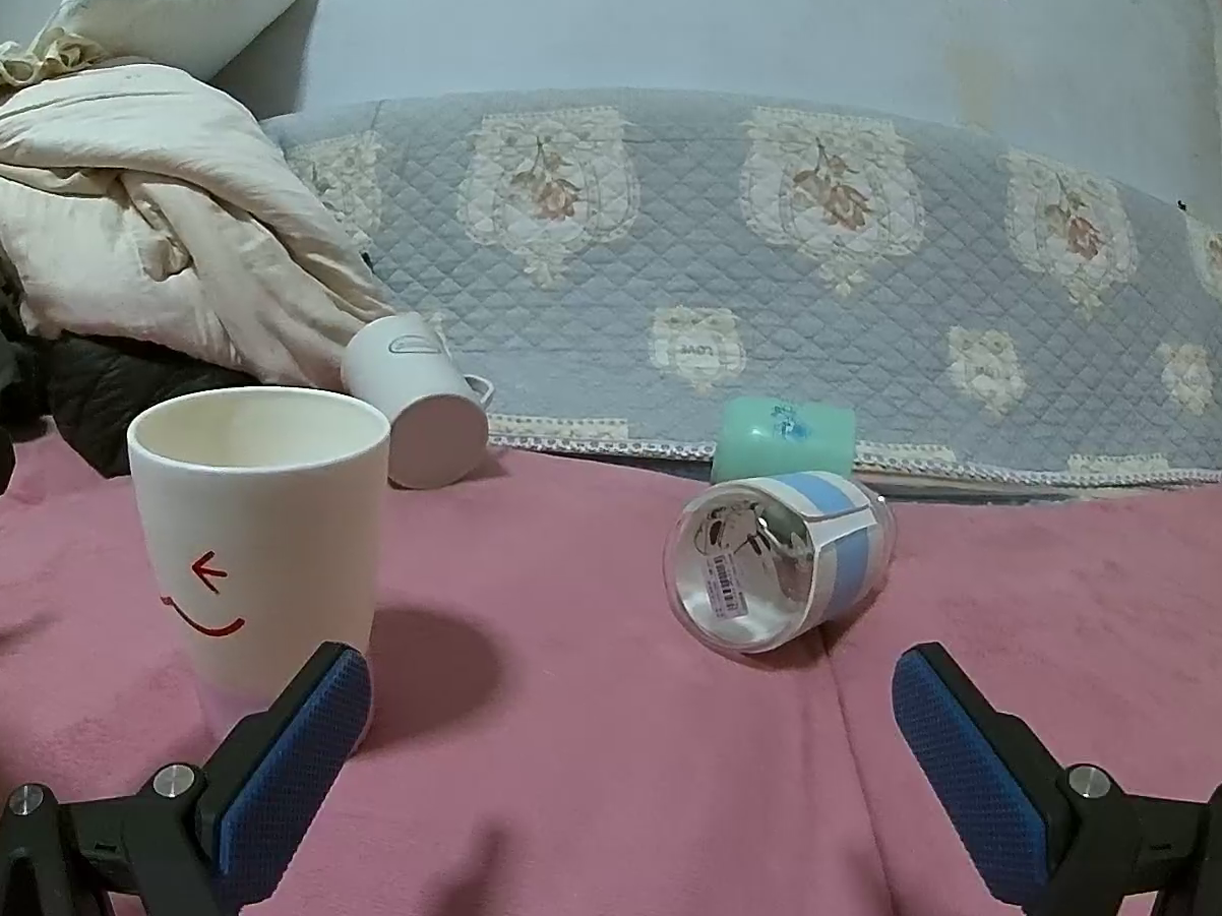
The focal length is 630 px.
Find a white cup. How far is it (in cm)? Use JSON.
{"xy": [258, 488], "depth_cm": 12.2}
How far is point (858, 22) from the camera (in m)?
0.569
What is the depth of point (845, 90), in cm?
59.9
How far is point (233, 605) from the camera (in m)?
0.129
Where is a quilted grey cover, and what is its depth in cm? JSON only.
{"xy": [636, 258], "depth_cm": 58.4}
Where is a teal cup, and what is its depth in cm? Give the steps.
Location: (767, 437)
Edge pixels: (718, 440), (855, 440)
Apparent span = 855 - 718 = 137 px
True span ≈ 8.9 cm
Depth = focal length · true span / apparent span = 630 · 8.9 / 137 = 40.9 cm
